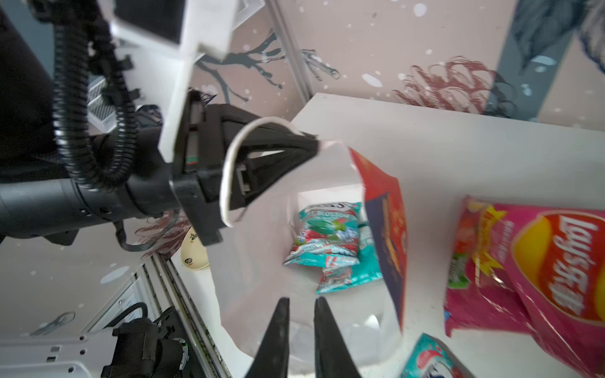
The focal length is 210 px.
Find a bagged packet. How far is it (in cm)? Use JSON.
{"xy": [526, 282], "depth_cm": 23.1}
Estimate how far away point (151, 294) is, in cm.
55.7
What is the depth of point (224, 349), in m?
0.410
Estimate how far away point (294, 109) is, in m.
0.836
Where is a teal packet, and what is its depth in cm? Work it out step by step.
Location: (326, 242)
Edges: (298, 233), (358, 235)
Size in the image = sqrt((358 - 298)^2 + (235 - 233)^2) = 60 px
Actual size: about 10.8 cm
Depth = focal length * actual size / size in the image = 210 * 10.8 / 60 = 37.8 cm
